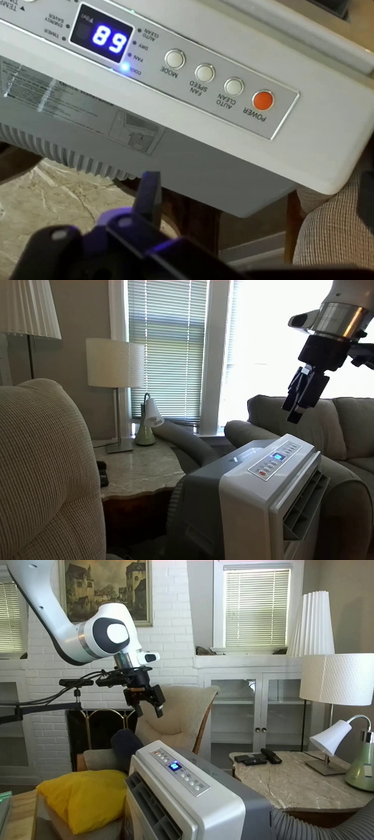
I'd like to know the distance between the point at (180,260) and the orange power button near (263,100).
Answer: 224 mm
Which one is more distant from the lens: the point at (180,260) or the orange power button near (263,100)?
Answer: the orange power button near (263,100)
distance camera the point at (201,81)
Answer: 290 mm
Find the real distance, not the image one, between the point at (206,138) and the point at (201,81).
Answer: 50 mm
